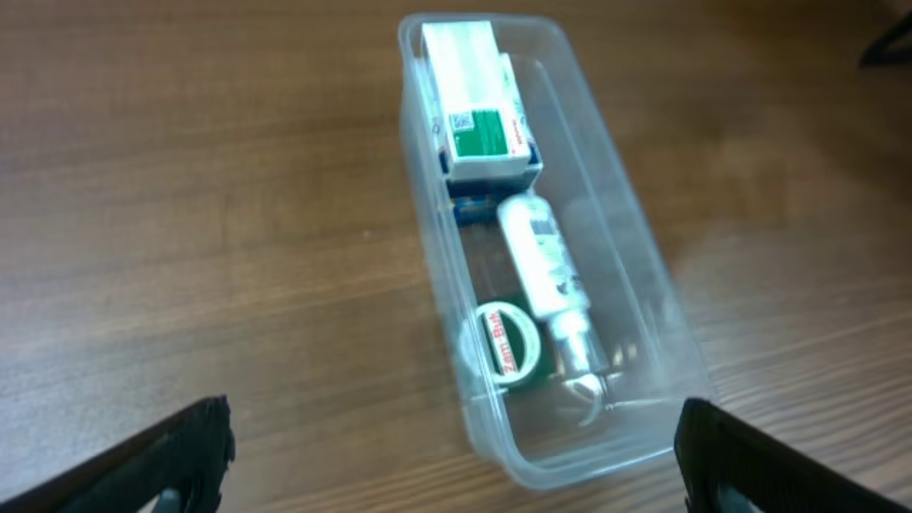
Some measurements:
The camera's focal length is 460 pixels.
Question: From fingertips to the bottle, what's the distance? Don't use digits.
Answer: Twenty-four centimetres.

Question: if the hand moves 10 centimetres straight ahead, does it still fall short of the container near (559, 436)
Return a boolean.
Answer: True

Question: Where's the container relative to the claw, left or right?
Answer: Right.

